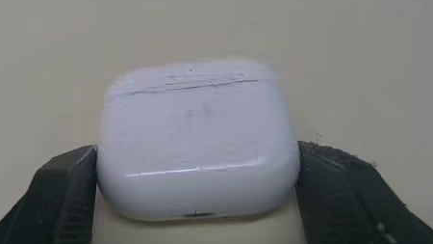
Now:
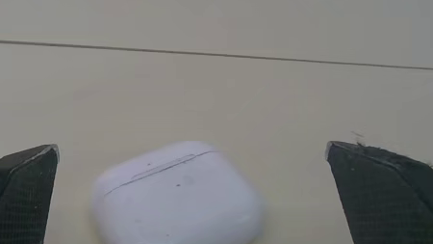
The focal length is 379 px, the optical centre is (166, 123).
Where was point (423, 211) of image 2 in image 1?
on the gripper
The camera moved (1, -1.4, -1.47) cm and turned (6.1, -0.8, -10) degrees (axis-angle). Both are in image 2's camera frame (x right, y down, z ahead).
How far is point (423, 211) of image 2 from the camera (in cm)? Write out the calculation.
In image 1: it moves with the camera, so can't triangulate
Depth ≈ 6.5 cm
